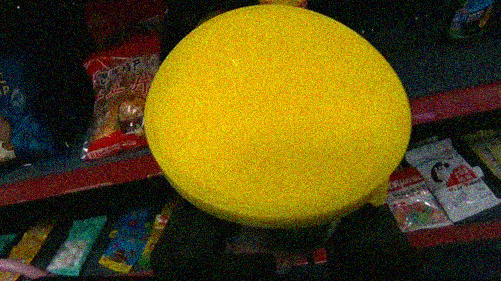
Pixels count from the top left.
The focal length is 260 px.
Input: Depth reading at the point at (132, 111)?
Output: It's about 48.2 cm away.
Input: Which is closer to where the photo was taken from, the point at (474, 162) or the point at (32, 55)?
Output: The point at (32, 55) is closer.
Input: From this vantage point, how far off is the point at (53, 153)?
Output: Roughly 53.7 cm from the viewpoint.
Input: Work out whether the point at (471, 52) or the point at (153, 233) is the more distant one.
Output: My answer is the point at (153, 233).
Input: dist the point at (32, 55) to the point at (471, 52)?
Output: Somewhere around 89.7 cm.
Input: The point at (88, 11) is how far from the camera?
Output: The depth is 59.5 cm.
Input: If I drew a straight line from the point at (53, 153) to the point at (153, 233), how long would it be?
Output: approx 41.3 cm
